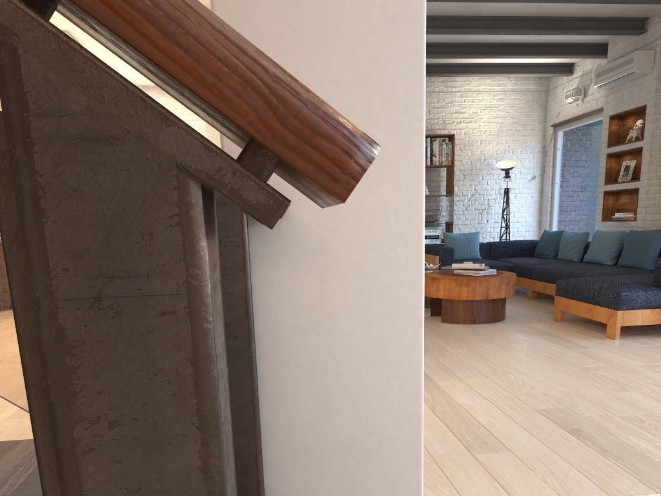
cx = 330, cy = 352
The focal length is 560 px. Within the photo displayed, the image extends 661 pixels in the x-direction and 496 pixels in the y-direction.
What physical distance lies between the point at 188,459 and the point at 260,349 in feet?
3.29

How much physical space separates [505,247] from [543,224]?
1.40 metres

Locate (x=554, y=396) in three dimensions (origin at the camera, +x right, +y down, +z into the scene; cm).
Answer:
(127, 24, 318)

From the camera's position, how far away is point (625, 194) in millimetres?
6894

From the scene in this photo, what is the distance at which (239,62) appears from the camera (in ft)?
0.85

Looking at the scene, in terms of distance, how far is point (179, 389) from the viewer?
0.30 m

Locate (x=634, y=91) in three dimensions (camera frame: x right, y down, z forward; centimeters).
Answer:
(344, -296, 636)

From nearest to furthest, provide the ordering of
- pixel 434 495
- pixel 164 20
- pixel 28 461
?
pixel 164 20 → pixel 28 461 → pixel 434 495

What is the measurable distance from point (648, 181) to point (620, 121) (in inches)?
43.6

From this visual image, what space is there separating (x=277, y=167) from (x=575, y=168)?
352 inches

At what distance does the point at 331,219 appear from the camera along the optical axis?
1259mm

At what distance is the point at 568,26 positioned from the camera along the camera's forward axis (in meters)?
6.04

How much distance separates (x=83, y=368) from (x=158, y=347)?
0.13 ft

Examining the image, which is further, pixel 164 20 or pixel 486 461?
pixel 486 461

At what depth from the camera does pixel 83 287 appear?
282 millimetres

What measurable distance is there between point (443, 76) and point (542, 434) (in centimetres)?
665

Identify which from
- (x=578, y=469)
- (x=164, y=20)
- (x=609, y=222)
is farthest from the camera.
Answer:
(x=609, y=222)

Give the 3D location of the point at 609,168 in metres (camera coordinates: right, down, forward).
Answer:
(3.45, -2.29, 6.97)

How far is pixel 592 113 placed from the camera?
741 cm

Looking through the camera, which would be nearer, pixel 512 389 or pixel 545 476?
pixel 545 476

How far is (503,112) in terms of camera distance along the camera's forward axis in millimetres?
8589

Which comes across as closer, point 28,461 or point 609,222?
point 28,461

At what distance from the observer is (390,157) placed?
1.24 meters
